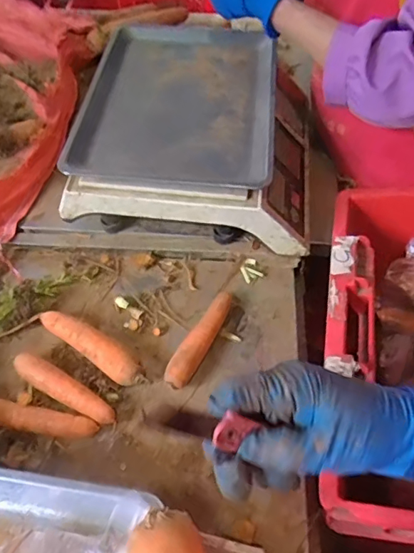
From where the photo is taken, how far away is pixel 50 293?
2.020 feet

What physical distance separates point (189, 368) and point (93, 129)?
342 mm

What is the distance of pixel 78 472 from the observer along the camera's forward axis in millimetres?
507

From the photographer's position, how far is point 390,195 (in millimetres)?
674

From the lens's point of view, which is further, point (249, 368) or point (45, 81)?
point (45, 81)

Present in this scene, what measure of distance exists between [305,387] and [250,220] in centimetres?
34.2

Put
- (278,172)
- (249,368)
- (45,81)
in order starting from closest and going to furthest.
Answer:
(249,368)
(278,172)
(45,81)

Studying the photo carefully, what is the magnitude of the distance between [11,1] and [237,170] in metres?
0.62

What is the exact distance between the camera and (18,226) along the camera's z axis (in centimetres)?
68.2

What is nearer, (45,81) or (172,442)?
(172,442)

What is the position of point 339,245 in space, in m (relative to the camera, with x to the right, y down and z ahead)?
(0.166, -0.039, 0.632)

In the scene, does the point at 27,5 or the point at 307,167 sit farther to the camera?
the point at 27,5

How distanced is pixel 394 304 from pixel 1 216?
55.6 centimetres

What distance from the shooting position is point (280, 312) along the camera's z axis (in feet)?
2.06

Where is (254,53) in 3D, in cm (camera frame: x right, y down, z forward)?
(6.9, -32.8, 74.3)

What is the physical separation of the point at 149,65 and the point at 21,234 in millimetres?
309

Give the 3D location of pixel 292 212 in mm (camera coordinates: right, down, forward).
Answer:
(109, -82, 639)

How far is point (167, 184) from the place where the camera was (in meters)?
0.59

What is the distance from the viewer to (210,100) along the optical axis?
2.258ft

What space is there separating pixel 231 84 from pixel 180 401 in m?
0.43

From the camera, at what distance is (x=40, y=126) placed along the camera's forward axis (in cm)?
77.9

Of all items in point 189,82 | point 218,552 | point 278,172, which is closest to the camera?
point 218,552

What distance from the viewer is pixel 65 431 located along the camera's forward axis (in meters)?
0.51
